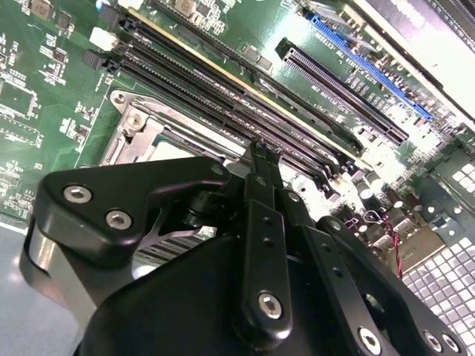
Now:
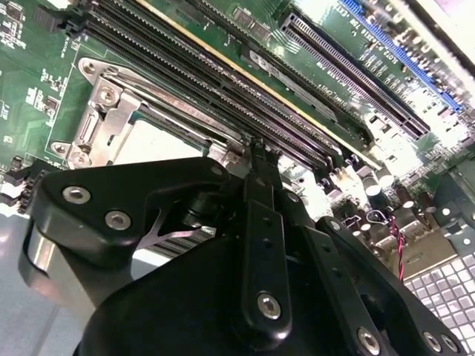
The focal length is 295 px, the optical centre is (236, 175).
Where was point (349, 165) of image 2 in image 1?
[345, 172]
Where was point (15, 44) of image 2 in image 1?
[57, 81]
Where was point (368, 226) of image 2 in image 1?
[365, 228]
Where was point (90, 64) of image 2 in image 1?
[120, 96]
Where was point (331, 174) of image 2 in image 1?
[330, 180]
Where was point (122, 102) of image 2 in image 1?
[147, 127]
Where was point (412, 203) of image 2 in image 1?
[401, 203]
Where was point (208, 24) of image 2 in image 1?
[225, 58]
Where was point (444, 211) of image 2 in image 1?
[430, 209]
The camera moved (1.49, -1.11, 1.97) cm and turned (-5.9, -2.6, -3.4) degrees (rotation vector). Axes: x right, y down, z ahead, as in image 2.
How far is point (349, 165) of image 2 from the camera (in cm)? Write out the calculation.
Match in image 1: (345, 172)
Lens distortion: small
With the camera's turn undone = (345, 172) rotated by (5.9, 2.6, 3.4) degrees = (362, 148)
Shift in y = 148 − 165 = -17 px
Pixels from centre = 148 − 175 = -27 px
Depth = (focal length × move down − pixels from centre × move ahead) / shift = (295 × (-1.11) − (-27) × 1.97) / (-17) = (-327.45 − (-53.19)) / (-17) = -274.26 / (-17) = 16.1 cm
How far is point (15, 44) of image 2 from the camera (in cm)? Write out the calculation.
Match in image 1: (57, 81)
Lens distortion: small
With the camera's turn undone = (57, 81) rotated by (5.9, 2.6, 3.4) degrees = (75, 39)
Shift in x = 75 − 15 = 60 px
Pixels from centre = 75 − 236 = -161 px
Depth = (focal length × move right − pixels from centre × move ahead) / shift = (295 × 1.49 − (-161) × 1.97) / 60 = (439.55 − (-317.17)) / 60 = 756.72 / 60 = 12.6 cm
